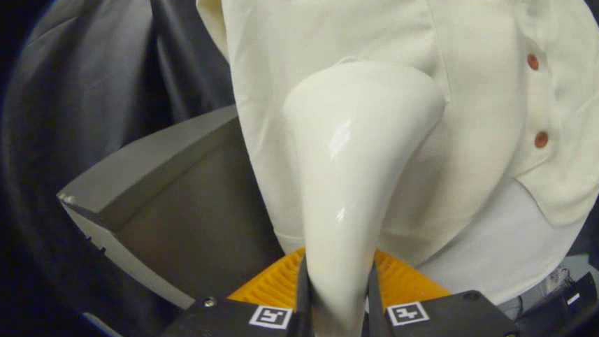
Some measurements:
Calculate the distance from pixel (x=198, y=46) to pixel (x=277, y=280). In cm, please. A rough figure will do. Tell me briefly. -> The 3D distance between pixel (x=198, y=46) and pixel (x=277, y=280) comes to 73 cm.
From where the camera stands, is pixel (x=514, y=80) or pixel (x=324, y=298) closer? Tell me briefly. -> Of pixel (x=514, y=80) and pixel (x=324, y=298), the lower depth value goes to pixel (x=324, y=298).
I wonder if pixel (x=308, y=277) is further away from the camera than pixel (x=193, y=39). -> Nope.
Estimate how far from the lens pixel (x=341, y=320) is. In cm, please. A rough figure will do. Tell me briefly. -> From the viewpoint of this photo, pixel (x=341, y=320) is 10 cm away.
